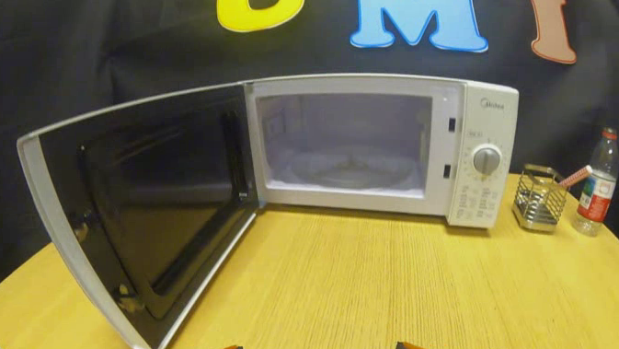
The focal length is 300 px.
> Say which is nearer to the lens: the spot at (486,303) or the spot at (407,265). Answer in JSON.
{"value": "spot at (486,303)"}
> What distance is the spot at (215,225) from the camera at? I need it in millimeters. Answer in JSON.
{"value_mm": 367}
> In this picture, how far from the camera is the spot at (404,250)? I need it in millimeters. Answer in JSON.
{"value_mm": 377}
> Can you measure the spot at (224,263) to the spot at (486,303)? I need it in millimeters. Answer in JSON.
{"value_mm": 336}
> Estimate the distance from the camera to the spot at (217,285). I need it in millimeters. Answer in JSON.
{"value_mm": 339}
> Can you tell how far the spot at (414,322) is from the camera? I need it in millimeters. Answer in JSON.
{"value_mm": 253}
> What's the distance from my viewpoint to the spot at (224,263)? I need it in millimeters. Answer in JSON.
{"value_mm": 382}
